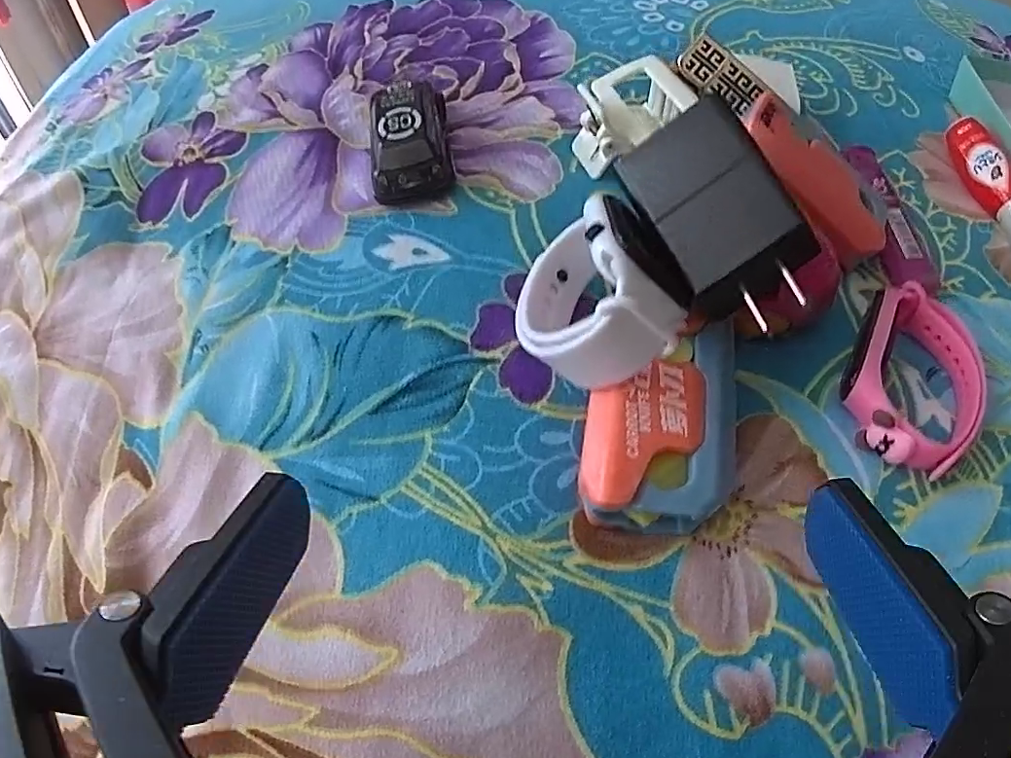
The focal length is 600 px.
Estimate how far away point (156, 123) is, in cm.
26.7
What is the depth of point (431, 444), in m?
0.168
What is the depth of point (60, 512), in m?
0.141
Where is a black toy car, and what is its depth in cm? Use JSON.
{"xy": [409, 151], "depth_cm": 22.4}
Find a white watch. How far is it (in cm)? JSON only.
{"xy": [641, 317], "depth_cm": 15.1}
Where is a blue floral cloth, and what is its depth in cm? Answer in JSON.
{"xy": [177, 296], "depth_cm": 19.8}
